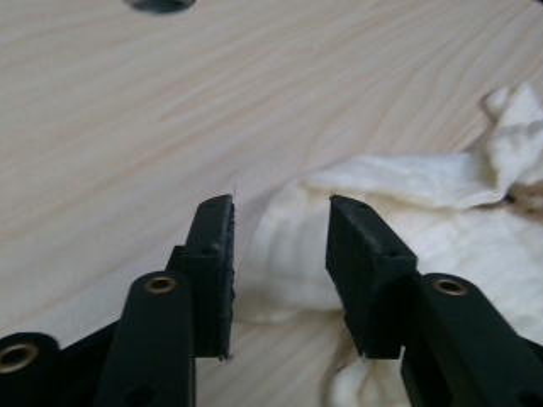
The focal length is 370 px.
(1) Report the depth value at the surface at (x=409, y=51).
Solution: Depth: 24.2 cm.
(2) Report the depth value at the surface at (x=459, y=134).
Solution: Depth: 21.0 cm.
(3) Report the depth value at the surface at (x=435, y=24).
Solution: Depth: 26.4 cm.
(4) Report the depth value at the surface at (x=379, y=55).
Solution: Depth: 23.6 cm.
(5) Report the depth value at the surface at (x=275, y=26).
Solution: Depth: 23.6 cm.
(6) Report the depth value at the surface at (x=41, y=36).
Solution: Depth: 20.0 cm.
